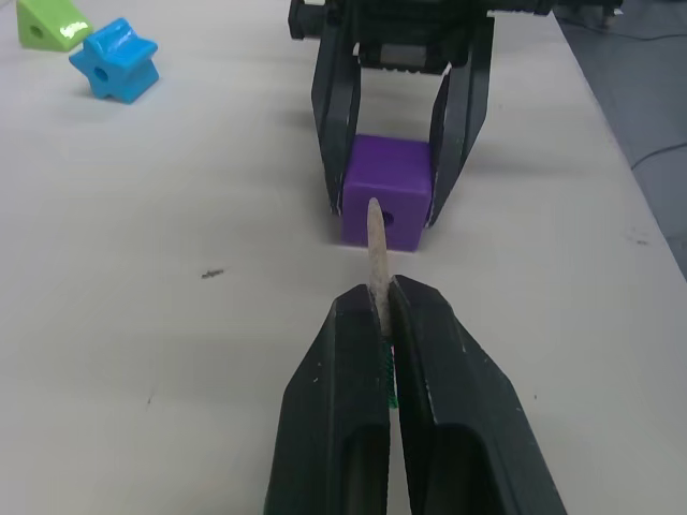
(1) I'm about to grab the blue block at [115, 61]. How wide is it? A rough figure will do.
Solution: 4 cm
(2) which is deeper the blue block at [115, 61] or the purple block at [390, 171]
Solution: The blue block
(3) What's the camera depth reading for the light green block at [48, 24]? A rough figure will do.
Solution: 24 cm
